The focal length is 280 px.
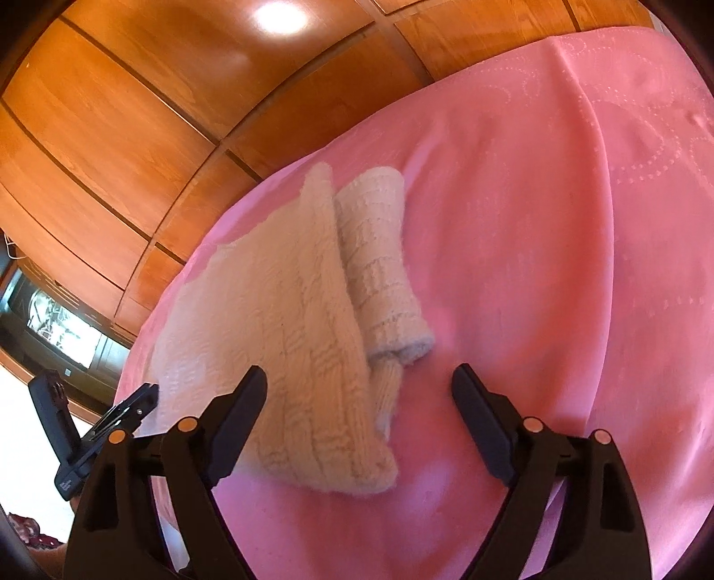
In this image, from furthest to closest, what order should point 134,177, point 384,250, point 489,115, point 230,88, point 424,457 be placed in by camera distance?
point 134,177, point 230,88, point 489,115, point 384,250, point 424,457

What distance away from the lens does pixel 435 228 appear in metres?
0.171

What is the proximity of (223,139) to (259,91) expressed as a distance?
12.6 cm

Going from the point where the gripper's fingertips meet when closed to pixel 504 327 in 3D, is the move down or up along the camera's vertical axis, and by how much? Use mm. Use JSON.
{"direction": "up", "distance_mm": 23}

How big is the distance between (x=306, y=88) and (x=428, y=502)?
21.32 inches

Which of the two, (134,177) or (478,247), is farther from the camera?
(134,177)

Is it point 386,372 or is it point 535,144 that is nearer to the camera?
point 386,372

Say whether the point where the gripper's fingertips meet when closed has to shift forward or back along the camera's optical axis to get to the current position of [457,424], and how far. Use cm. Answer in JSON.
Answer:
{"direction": "back", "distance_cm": 2.6}

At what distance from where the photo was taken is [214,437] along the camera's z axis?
6.8cm

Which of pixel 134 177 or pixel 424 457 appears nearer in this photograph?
pixel 424 457

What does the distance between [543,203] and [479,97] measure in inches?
7.25

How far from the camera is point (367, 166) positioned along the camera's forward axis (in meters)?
0.263

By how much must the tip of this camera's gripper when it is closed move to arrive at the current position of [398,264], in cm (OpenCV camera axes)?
(2.2, -5.4, 1.1)

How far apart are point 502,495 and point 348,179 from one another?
292 mm

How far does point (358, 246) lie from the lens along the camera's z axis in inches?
5.99

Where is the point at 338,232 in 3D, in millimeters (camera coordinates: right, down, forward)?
(-10, -41, 166)

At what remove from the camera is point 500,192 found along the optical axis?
14.9 centimetres

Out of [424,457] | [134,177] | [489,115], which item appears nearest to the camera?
[424,457]

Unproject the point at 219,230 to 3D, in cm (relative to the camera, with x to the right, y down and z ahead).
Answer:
(-29.6, -15.1, 54.6)

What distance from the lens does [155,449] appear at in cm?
6.1

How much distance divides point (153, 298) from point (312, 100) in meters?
0.872

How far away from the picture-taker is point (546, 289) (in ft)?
0.358

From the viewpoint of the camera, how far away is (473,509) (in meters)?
0.077

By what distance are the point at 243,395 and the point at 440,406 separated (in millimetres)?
83

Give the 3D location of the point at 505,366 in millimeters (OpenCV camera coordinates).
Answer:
(67, 30, 107)

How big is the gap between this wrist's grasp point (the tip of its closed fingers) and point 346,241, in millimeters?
77

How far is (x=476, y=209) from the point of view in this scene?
0.511 feet
